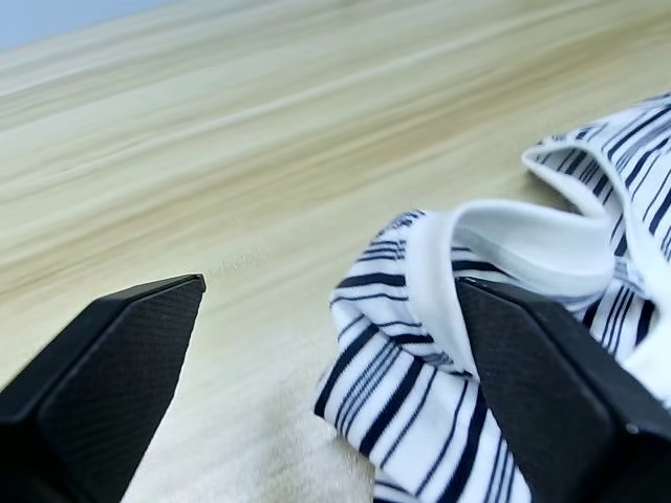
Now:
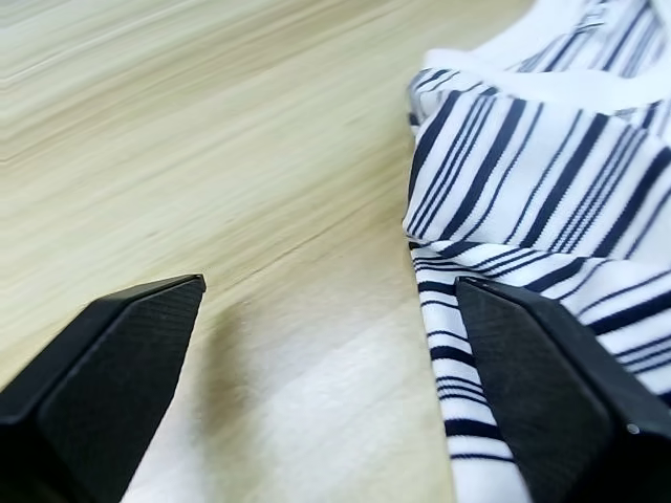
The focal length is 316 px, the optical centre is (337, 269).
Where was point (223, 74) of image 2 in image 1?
[290, 206]
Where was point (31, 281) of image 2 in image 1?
hidden
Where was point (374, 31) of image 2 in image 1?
[431, 178]
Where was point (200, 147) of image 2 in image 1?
[265, 284]
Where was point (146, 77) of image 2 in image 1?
[219, 197]
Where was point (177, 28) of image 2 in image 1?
[250, 147]
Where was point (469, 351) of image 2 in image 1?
on the gripper
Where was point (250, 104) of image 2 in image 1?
[312, 243]
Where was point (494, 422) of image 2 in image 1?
on the gripper
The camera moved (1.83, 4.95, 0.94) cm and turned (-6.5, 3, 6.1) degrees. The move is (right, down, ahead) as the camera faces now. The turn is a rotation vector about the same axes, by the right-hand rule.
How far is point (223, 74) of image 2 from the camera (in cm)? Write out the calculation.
In image 1: (290, 206)
Lens distortion: small
With the camera's turn undone = (290, 206) rotated by (6.5, -3, -6.1) degrees = (263, 173)
Parallax in y = 173 - 74 = 99 px
Pixels from centre = 173 - 269 = -96 px
Depth = (focal length * move down - pixels from centre * move ahead) / parallax = (316 * 4.95 - (-96) * 0.94) / 99 = (1564.2 - (-90.24)) / 99 = 1654.44 / 99 = 16.7 cm
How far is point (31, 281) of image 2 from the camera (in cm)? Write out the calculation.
In image 1: hidden, so can't triangulate
Estimated depth ≈ 11.4 cm
